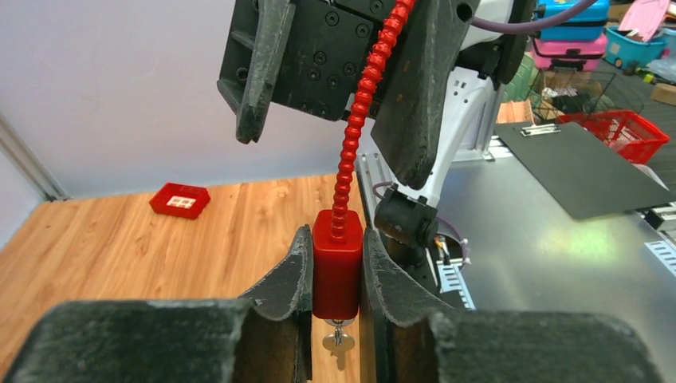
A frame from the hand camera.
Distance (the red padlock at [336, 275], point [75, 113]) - 81.0 centimeters
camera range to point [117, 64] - 63.7 centimeters
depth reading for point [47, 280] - 59.8 centimeters
